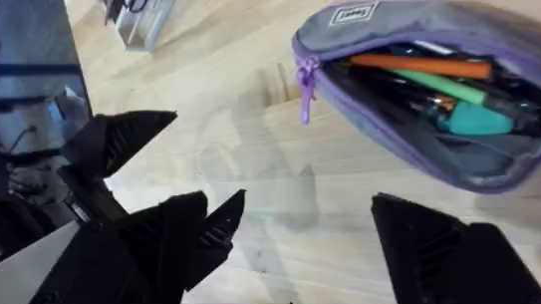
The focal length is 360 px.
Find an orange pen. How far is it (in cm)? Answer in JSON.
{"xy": [421, 66], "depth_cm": 26.4}
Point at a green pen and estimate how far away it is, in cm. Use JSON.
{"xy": [441, 90], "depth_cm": 26.7}
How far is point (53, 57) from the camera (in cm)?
348.4
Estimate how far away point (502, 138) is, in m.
0.256
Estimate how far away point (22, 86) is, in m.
3.821
